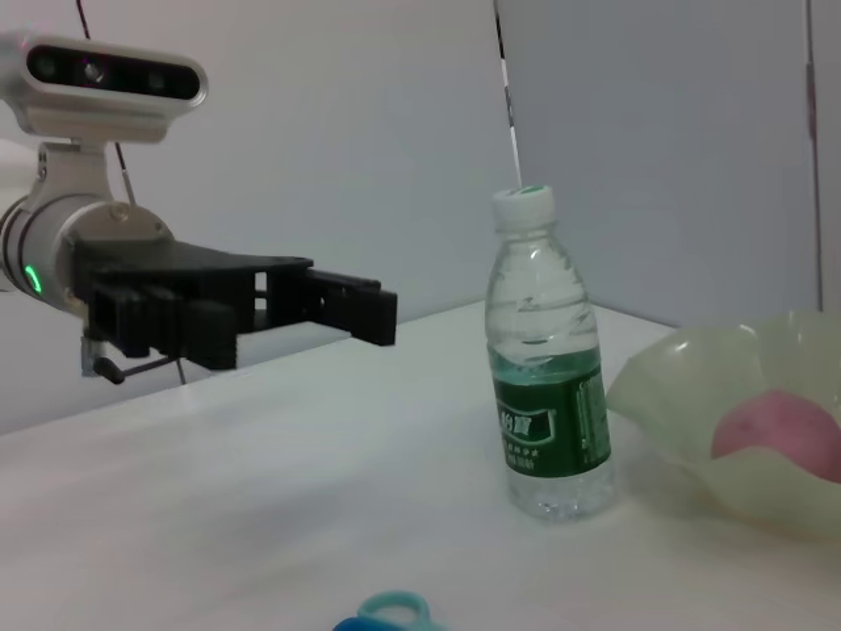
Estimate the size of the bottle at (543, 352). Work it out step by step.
True span ≈ 17.7 cm
Edge pixels: (524, 188), (564, 521)
Apparent span = √((564 - 524)² + (521 - 188)²) = 335 px
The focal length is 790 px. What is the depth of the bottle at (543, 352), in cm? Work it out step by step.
Distance from the camera = focal length × true span / apparent span = 790 × 17.7 / 335 = 41.7 cm
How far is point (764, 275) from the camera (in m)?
0.59
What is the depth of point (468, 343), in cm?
75.9
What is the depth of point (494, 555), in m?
0.41
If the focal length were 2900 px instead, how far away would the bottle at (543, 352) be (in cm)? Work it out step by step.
Distance from the camera = focal length × true span / apparent span = 2900 × 17.7 / 335 = 153.2 cm
